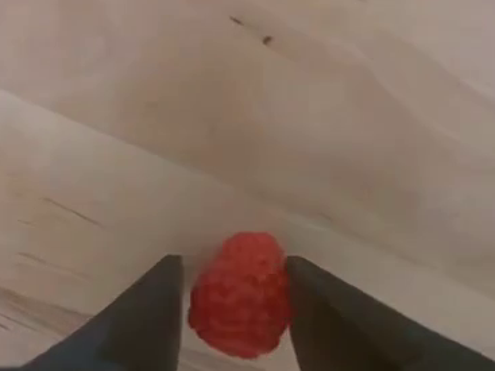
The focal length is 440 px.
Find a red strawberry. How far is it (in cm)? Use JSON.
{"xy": [242, 302], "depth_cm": 9.6}
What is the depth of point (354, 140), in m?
0.111
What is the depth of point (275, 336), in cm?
9.9
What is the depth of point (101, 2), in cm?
9.9
